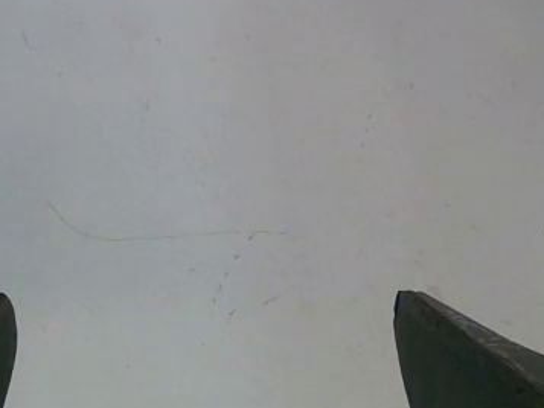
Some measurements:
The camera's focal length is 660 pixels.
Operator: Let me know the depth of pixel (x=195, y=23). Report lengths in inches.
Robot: 21.1 inches, roughly.
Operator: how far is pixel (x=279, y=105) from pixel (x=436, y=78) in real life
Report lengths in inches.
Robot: Around 6.0 inches.
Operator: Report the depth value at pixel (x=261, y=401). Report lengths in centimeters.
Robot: Roughly 40.3 centimeters.
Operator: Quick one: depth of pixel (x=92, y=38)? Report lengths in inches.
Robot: Roughly 19.7 inches from the viewpoint.
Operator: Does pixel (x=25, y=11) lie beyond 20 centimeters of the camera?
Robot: yes
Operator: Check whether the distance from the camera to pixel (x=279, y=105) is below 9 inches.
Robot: no
